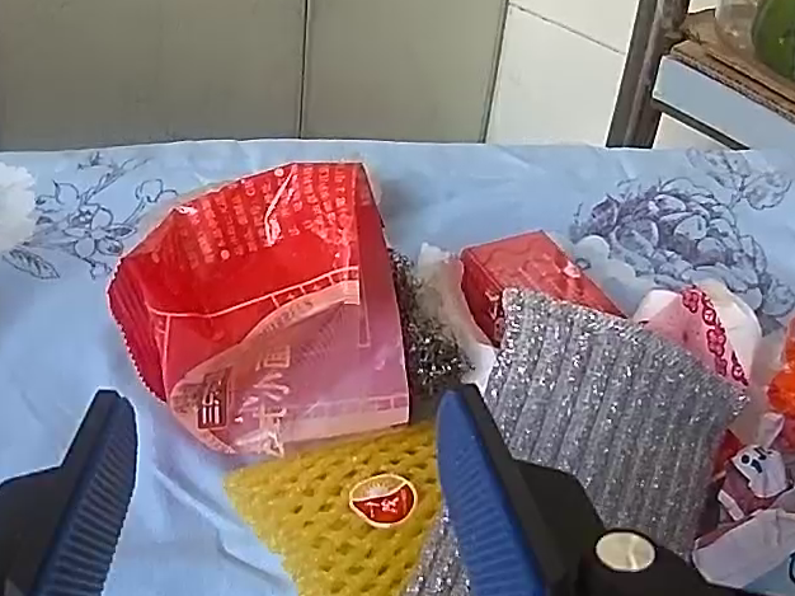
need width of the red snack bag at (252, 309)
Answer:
Approximately 3.1 inches
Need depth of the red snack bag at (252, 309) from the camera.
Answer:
Approximately 8.4 inches
